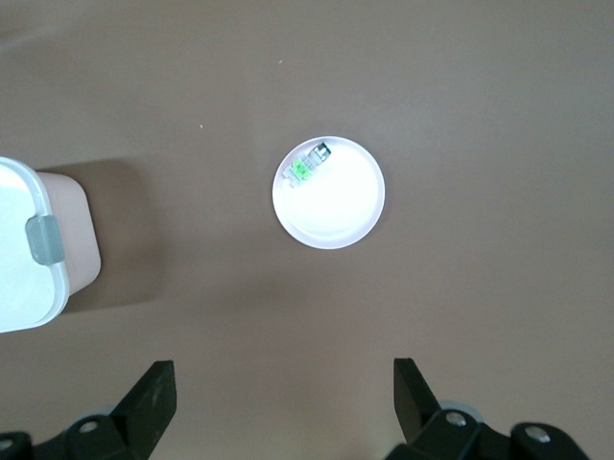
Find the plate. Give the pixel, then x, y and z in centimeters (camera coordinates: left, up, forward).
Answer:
(336, 206), at (-4.6, 4.2, 62.9)

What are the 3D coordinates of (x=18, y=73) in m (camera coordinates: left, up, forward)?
(0.483, 0.263, 0.612)

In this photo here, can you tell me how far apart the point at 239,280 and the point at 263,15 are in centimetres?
43.9

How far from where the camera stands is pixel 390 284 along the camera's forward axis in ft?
2.124

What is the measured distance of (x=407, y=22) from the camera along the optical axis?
0.586 metres

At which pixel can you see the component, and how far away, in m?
(309, 164), 0.594 m

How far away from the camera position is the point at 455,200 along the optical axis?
0.624 meters

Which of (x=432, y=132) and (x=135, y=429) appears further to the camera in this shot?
(x=432, y=132)

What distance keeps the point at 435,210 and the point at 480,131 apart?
0.481ft

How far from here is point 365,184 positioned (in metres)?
0.622

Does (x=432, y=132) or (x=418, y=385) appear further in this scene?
(x=432, y=132)

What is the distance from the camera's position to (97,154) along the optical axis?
628mm

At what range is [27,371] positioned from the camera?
690 millimetres

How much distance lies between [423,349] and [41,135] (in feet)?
2.495

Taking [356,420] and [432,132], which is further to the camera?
[356,420]

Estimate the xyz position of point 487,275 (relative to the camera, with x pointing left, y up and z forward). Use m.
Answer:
(-0.310, -0.076, 0.641)

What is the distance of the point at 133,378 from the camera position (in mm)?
686

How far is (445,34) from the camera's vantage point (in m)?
0.587

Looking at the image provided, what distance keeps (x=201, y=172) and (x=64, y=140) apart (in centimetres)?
24.1
